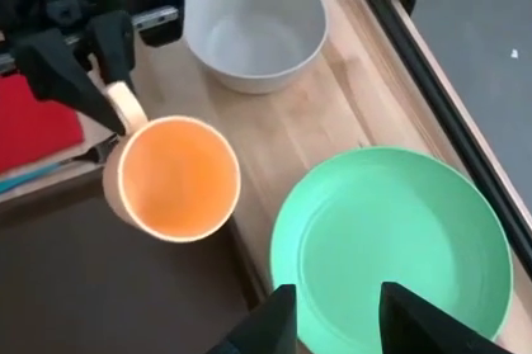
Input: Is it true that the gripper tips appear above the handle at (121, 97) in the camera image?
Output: No.
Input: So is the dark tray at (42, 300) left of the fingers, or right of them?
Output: Left.
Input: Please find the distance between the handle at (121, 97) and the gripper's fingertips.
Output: About 23.7 centimeters.
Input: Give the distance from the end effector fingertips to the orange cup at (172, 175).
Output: About 23.1 centimeters.
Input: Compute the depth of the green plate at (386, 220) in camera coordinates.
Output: About 46.7 centimeters.
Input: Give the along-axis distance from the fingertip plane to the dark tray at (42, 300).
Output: About 26.6 centimeters.
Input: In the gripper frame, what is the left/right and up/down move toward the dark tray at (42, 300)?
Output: Left 27.0 centimeters, down 15.8 centimeters.
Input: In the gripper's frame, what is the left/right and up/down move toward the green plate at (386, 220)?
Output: Right 9.1 centimeters, down 9.9 centimeters.
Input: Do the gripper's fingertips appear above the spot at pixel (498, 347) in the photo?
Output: Yes.
